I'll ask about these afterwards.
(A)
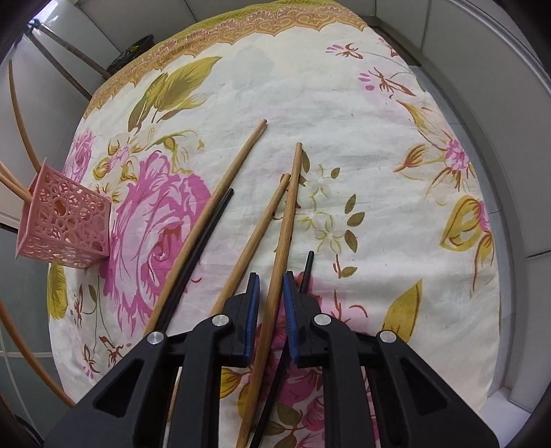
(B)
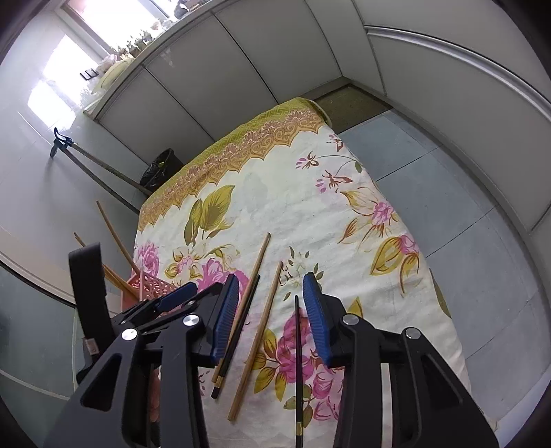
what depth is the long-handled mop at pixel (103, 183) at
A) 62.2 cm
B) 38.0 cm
A)
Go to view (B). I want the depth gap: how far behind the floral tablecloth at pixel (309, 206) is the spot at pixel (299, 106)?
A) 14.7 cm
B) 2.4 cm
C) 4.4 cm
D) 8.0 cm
A)
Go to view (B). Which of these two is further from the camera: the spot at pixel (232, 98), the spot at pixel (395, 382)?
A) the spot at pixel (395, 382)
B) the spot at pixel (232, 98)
B)
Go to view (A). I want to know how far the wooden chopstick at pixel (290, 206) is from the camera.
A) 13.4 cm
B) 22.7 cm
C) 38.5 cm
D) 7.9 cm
A)
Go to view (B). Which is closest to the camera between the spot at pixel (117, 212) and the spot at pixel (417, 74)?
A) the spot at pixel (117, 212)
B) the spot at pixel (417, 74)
B)
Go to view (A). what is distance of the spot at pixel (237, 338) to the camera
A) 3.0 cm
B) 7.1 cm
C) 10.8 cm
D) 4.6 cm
B)
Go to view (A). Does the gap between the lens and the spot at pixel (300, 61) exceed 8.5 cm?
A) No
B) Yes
B)
